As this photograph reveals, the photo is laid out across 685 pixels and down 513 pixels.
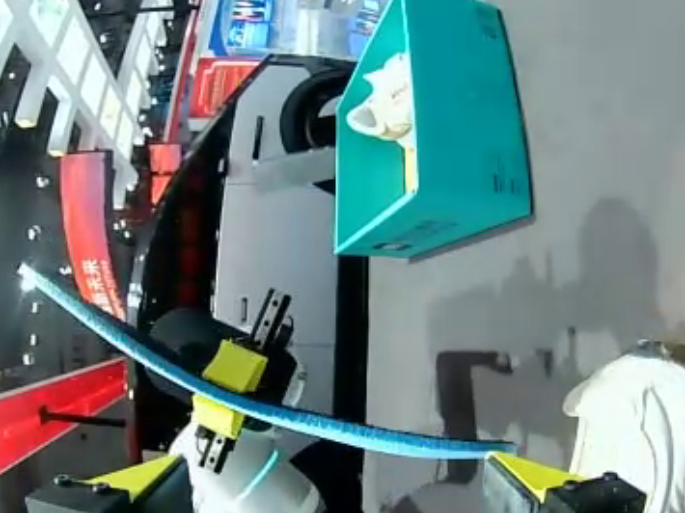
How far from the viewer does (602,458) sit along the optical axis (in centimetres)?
18.6

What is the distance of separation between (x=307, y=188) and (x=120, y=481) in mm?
2785

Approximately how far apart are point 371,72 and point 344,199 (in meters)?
0.236

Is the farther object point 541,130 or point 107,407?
point 107,407

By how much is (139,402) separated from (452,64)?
8.832 ft

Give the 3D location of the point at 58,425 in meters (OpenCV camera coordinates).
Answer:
(-4.734, 2.611, 5.164)

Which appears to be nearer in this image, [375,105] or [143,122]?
[375,105]

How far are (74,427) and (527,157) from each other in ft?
24.125

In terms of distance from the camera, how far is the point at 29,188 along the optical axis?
4900 mm

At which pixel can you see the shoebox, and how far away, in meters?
(454, 161), 0.390 meters

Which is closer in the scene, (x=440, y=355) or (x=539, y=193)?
(x=539, y=193)

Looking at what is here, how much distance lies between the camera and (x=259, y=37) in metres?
6.515

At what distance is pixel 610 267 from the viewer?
11.67 inches

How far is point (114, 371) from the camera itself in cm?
609.8

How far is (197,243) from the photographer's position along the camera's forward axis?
103.78 inches

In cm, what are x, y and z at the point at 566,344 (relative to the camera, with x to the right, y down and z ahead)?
(21.3, 7.7, 34.1)

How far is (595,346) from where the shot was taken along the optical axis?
30.4 cm

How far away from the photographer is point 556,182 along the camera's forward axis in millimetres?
371
